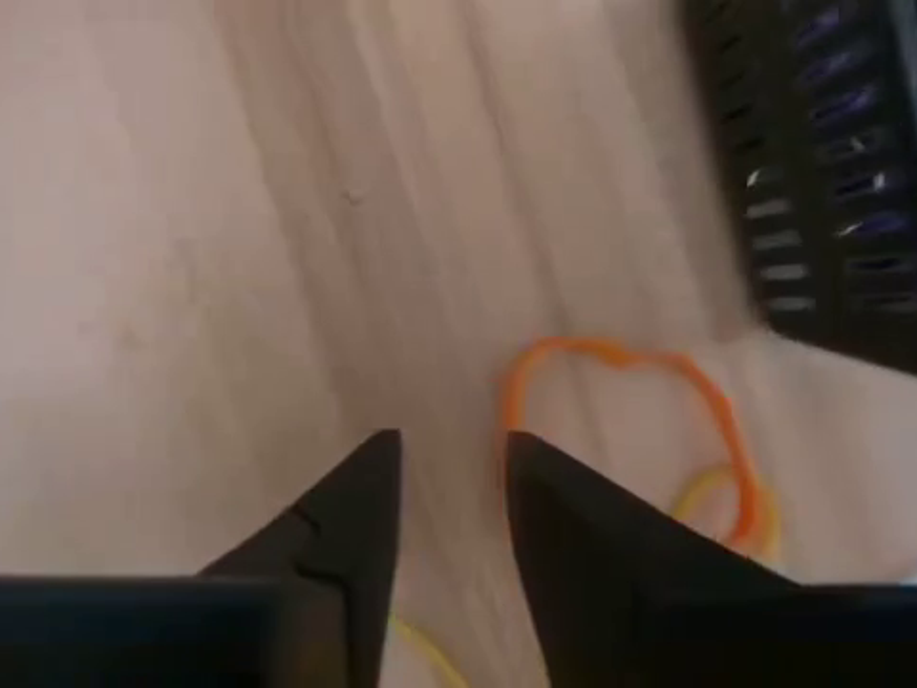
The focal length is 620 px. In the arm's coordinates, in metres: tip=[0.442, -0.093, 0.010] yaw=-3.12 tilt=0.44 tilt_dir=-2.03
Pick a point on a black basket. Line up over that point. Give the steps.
Black basket: at (841, 182)
Spot straight below the gripper: (439, 440)
Offset right in the image ≈ 0.063 m
Offset up in the image ≈ 0.047 m
Image right, in the arm's axes = (cos(yaw), sin(yaw)) = (cos(-3.12), sin(-3.12)) = (-1.000, -0.022)
Image up, in the arm's axes = (-sin(yaw), cos(yaw)) = (0.022, -1.000)
Move = offset right · image right + offset up · image up = 0.063 · (-1.000, -0.022) + 0.047 · (0.022, -1.000) = (-0.062, -0.048) m
Goal = tip + move = (0.442, -0.093) + (-0.062, -0.048) = (0.380, -0.141) m
Distance to move = √((-0.062)² + (-0.048)²) = 0.078 m
Lined up before moving (within 0.02 m)? 0.078 ≥ 0.02, so no
